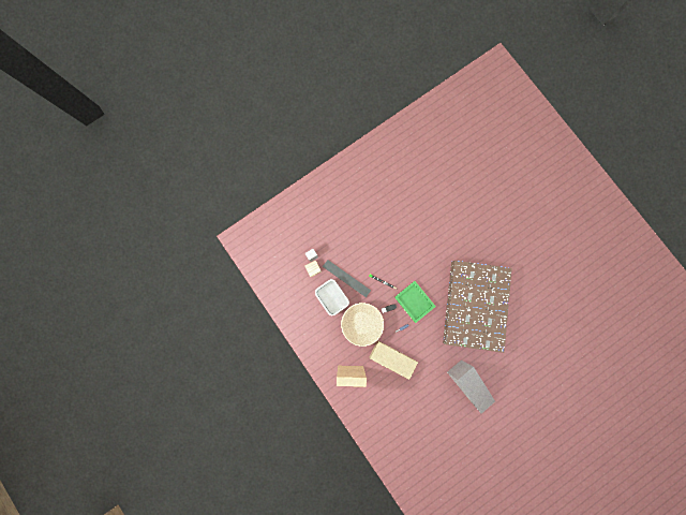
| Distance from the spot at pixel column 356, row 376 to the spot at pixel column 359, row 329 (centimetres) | 16.8 |
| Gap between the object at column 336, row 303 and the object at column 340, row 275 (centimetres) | 1.4 |
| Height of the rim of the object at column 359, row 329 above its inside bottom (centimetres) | 5.0 |
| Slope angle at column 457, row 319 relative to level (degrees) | 0 |
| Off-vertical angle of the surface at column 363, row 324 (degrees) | 90 |
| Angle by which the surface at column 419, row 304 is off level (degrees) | 1 |
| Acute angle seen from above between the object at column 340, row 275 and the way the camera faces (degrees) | 52 |
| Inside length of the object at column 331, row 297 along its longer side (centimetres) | 8.1 |
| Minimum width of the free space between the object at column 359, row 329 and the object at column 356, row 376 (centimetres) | 6.3 |
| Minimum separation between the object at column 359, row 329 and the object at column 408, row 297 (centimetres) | 7.2 |
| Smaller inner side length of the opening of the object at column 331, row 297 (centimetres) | 6.0 |
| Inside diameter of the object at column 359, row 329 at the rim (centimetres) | 11.4 |
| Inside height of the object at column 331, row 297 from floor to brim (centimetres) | 4.9 |
